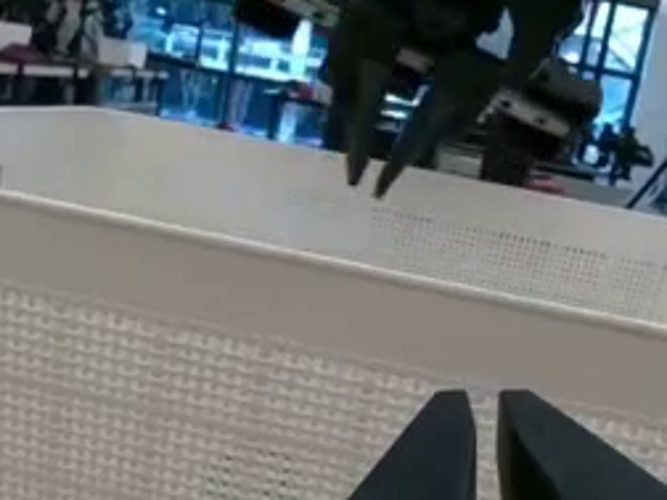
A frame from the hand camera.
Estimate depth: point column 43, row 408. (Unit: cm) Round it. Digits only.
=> 23
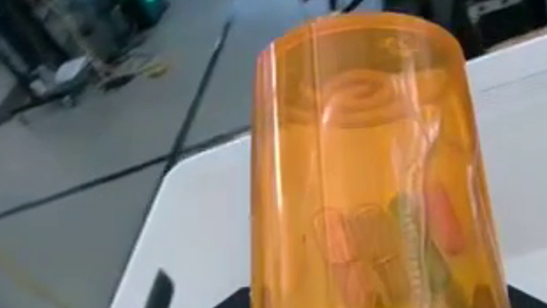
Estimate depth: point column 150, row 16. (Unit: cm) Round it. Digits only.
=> 446
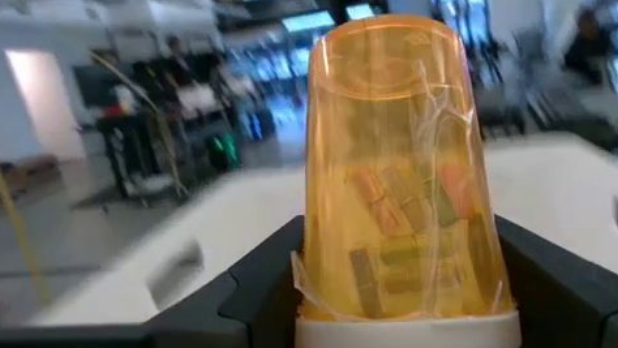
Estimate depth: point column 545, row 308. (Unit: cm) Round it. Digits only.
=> 7
